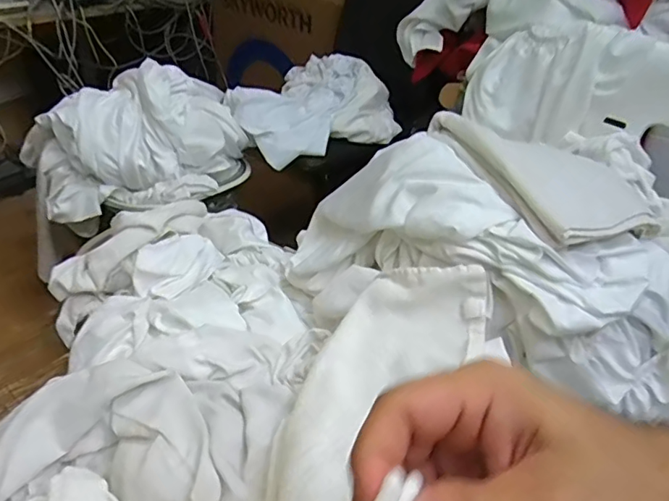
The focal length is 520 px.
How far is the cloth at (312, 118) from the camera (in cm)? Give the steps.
Opposite edges: (247, 133), (385, 86)
Real span ≈ 35.3 cm
Span in pixels = √((385 - 247)² + (133 - 86)²) = 146 px
Depth = focal length · real span / span in pixels = 520 · 35.3 / 146 = 125.7 cm
